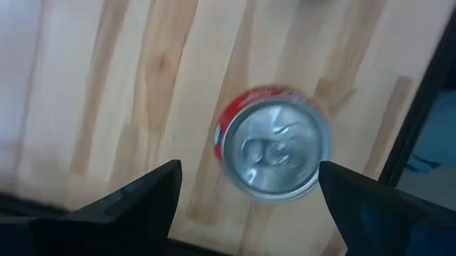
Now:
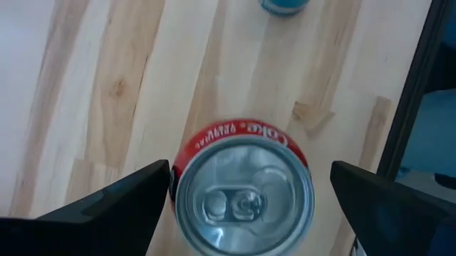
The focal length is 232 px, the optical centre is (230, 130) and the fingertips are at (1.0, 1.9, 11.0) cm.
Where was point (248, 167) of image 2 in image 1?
[279, 123]
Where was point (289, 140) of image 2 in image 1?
[315, 103]
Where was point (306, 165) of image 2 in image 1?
[327, 123]
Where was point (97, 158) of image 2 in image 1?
[142, 125]
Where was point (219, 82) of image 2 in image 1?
[250, 59]
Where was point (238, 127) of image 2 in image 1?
[274, 91]
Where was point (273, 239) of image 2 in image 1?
[295, 180]
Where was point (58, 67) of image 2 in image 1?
[109, 44]
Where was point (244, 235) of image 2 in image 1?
[272, 176]
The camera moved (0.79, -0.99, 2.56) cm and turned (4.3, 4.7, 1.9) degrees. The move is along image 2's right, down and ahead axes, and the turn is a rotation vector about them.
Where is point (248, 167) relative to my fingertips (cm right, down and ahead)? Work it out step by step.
Same point in image 1: (279, 123)
Lens distortion: small
Without the rotation = (279, 123) rotated by (-4.3, -4.7, -1.9) degrees = (259, 139)
Shift in y = 139 - 167 = -28 px
Pixels from centre = 139 - 130 = 9 px
Depth = (focal length * move down - pixels from centre * move ahead) / shift = (232 * (-0.99) - 9 * 2.56) / (-28) = (-229.68 - 23.04) / (-28) = -252.72 / (-28) = 9.0 cm
Right of the camera = (x - centre x) * depth / focal length = (248 - 230) * 9.0 / 232 = 0.7 cm
Down from the camera = (y - centre y) * depth / focal length = (167 - 130) * 9.0 / 232 = 1.4 cm
Offset = (right, down, depth) - fingertips = (0.7, 1.4, 9.0) - (1.0, 1.9, 11.0) = (-0.3, -0.5, -2.0) cm
Between the fingers? maybe
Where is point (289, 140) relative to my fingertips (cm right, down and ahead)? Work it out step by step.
Same point in image 1: (315, 103)
Lens distortion: small
Without the rotation = (315, 103) rotated by (-4.3, -4.7, -1.9) degrees = (293, 119)
Shift in y = 119 - 140 = -21 px
Pixels from centre = 119 - 130 = -11 px
Depth = (focal length * move down - pixels from centre * move ahead) / shift = (232 * (-0.99) - (-11) * 2.56) / (-21) = (-229.68 - (-28.16)) / (-21) = -201.52 / (-21) = 9.6 cm
Right of the camera = (x - centre x) * depth / focal length = (289 - 230) * 9.6 / 232 = 2.4 cm
Down from the camera = (y - centre y) * depth / focal length = (140 - 130) * 9.6 / 232 = 0.4 cm
Offset = (right, down, depth) - fingertips = (2.4, 0.4, 9.6) - (1.0, 1.9, 11.0) = (1.4, -1.5, -1.4) cm
Between the fingers? no
